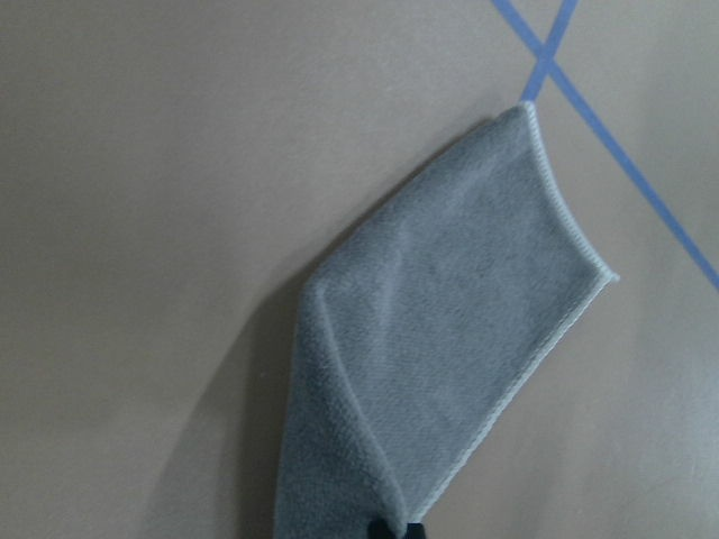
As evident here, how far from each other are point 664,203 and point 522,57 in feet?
0.553

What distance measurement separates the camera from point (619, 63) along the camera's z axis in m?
0.334

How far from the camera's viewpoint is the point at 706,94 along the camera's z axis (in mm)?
401

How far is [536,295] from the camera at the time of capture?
0.898ft

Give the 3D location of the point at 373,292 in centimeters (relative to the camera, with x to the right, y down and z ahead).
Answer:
(0.6, 0.9, 21.6)

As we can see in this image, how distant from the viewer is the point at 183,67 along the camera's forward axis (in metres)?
0.188

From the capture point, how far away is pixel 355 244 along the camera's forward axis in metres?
0.217

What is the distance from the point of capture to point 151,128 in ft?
0.597

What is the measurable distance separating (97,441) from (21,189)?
8.5 cm

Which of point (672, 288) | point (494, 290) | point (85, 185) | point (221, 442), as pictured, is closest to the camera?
point (85, 185)

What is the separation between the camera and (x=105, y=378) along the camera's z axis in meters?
0.175

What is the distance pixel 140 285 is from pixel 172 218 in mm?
26

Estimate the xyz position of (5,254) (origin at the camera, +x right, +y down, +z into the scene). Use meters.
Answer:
(-0.109, -0.005, 0.159)

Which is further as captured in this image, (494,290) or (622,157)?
(622,157)

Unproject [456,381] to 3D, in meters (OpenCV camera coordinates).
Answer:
(0.046, 0.052, 0.248)

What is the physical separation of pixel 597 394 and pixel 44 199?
31.8cm

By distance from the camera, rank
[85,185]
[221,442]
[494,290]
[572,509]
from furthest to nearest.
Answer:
[572,509], [494,290], [221,442], [85,185]

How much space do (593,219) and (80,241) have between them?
281 mm

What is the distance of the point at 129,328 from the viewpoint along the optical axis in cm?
17.9

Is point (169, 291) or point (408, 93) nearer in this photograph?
point (169, 291)

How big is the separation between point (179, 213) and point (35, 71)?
61 millimetres

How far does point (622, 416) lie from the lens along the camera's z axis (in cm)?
35.0

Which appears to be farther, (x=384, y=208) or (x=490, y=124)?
(x=490, y=124)
